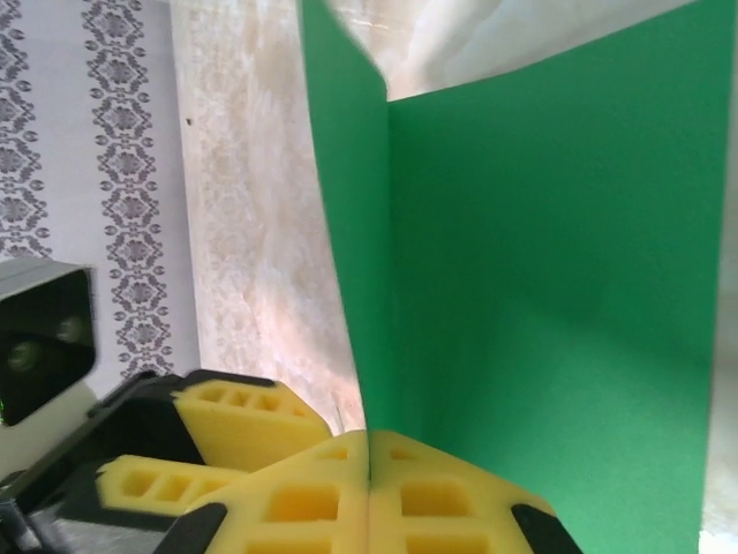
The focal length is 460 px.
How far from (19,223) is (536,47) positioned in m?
0.649

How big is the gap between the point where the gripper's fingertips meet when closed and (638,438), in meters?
0.061

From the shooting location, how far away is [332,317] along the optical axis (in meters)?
0.237

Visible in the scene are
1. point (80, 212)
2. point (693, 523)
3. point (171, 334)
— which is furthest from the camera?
point (171, 334)

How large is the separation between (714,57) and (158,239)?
2.154 ft

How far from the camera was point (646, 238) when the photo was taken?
9.5 centimetres

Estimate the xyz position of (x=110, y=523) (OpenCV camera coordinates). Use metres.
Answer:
(-0.067, 0.062, 0.115)

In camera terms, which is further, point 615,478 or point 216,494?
point 615,478

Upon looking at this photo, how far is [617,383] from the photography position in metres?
0.104

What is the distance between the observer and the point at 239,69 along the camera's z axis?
339 mm

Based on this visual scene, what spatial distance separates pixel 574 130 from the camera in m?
0.107

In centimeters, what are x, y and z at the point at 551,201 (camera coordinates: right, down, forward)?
(4.6, -2.0, 11.4)

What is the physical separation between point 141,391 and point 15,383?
4.7 centimetres

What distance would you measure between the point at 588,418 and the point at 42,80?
0.692 meters

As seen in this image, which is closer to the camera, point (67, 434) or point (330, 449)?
point (330, 449)

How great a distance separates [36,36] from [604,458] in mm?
717

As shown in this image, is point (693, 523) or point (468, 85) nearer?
point (693, 523)

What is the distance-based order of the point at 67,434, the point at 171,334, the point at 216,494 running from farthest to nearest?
1. the point at 171,334
2. the point at 67,434
3. the point at 216,494

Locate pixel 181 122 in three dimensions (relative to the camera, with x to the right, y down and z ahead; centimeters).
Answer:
(-24.5, -20.7, 58.8)

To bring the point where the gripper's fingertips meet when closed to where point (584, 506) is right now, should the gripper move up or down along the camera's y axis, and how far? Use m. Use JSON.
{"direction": "down", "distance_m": 0.022}

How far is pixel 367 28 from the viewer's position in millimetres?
180

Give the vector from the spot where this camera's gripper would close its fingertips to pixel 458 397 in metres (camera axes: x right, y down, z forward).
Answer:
(0.030, 0.004, 0.061)

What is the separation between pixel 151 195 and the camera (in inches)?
24.45

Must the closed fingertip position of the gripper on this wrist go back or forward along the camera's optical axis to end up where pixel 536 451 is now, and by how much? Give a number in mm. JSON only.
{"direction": "forward", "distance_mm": 34}

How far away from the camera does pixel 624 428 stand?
0.104m

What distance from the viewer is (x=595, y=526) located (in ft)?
0.371
